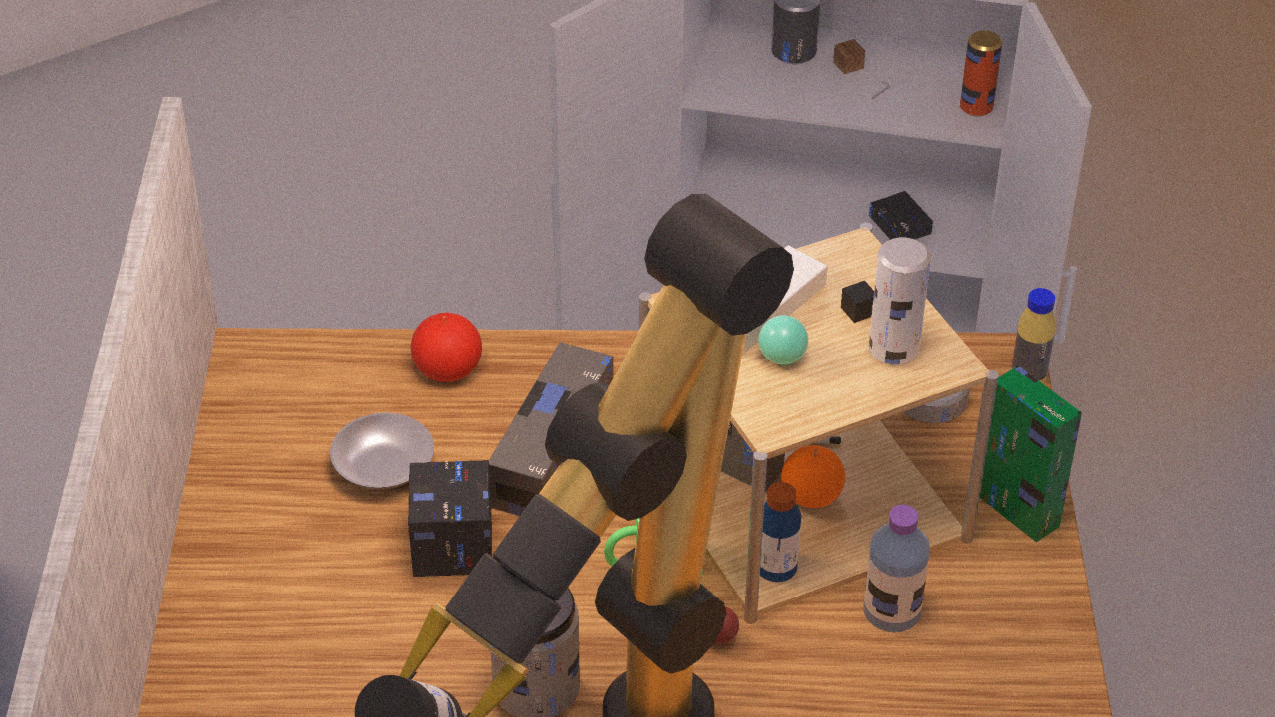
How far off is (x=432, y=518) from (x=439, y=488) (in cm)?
4.3

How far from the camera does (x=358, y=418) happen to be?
8.555 ft

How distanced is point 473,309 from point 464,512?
1732mm

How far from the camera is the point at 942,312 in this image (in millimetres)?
4124

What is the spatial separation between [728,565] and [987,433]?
1.028 ft

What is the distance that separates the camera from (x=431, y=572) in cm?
246.8

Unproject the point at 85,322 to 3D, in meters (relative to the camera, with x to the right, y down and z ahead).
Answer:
(-0.986, -0.065, 4.104)

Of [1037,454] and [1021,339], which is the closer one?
[1037,454]

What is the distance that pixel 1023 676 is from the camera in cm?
237.8

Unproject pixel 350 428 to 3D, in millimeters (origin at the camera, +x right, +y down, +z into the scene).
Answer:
(-325, 79, 2601)

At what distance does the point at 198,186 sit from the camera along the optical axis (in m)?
4.382

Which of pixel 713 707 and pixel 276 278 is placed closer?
pixel 713 707

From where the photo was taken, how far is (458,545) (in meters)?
2.441

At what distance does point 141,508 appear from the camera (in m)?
2.345

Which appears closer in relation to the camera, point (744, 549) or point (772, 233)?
point (744, 549)

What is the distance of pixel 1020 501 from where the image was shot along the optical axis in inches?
98.48

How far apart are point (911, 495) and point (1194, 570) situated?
1297mm
